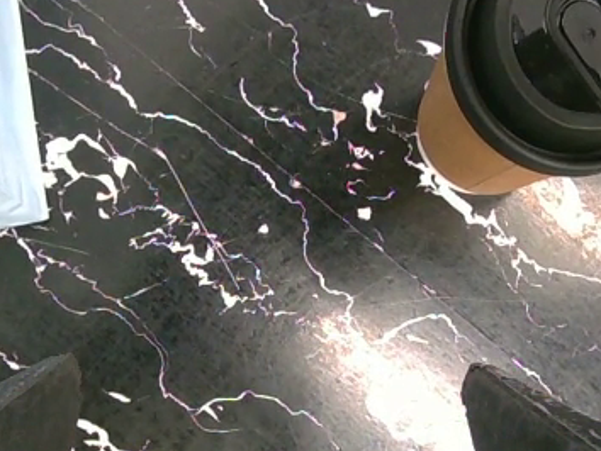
(1) How far is the surface at column 65, row 411 to the surface at column 216, row 117? No need to be exact.
Solution: Approximately 21 centimeters.
(2) Check: the surface at column 265, row 316 nearer than 75 centimeters to camera?
Solution: Yes.
(3) Is the surface at column 92, row 121 nearer than 40 centimeters to the camera or not?
Solution: Yes.
